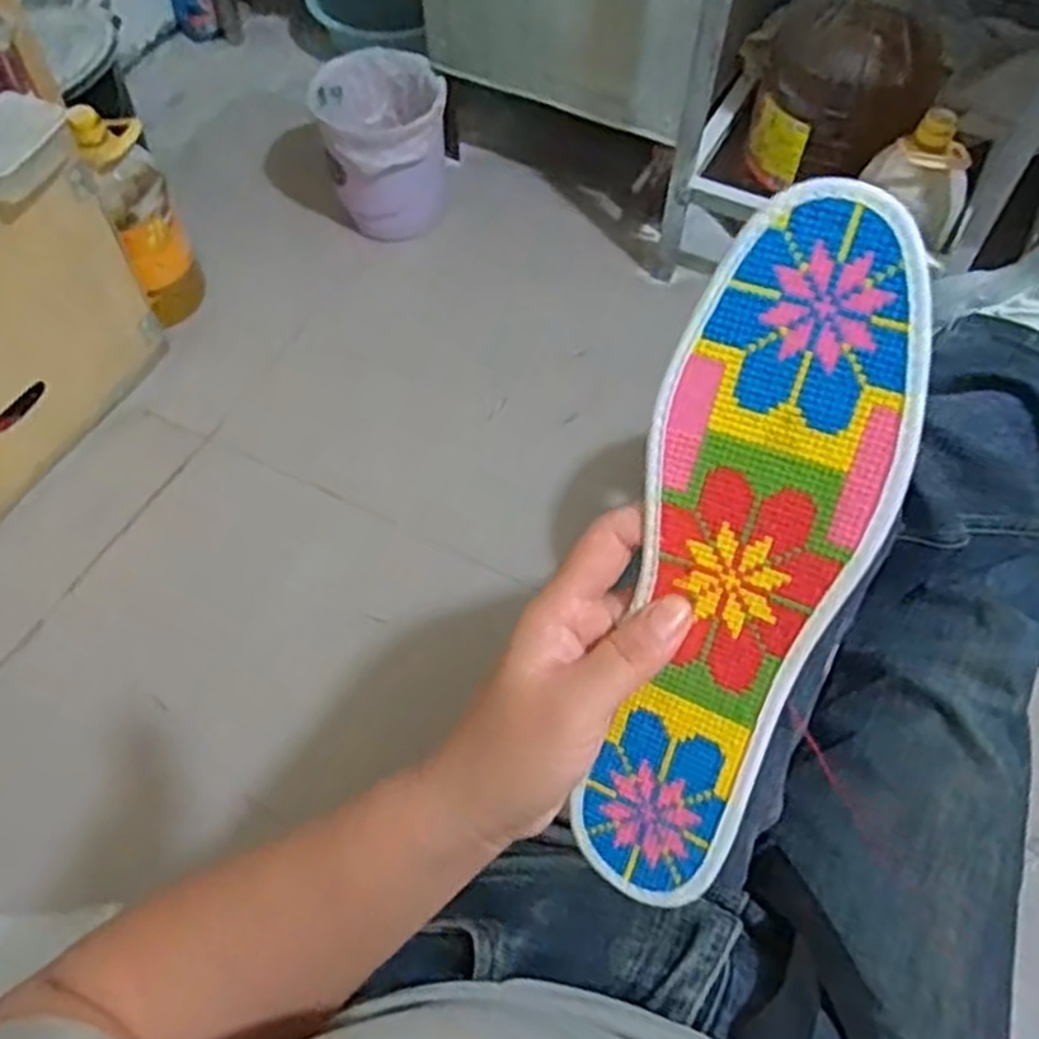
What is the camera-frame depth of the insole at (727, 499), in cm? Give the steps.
Edge pixels: (847, 179), (666, 907)
Physical size across the line of sight ~ 25.2 cm
Size in pixels = sqrt((847 - 666)**2 + (907 - 179)**2) = 750 px
Focal length ~ 900 px
Distance from the camera = focal length * physical size / size in pixels = 900 * 25.2 / 750 = 30.2 cm
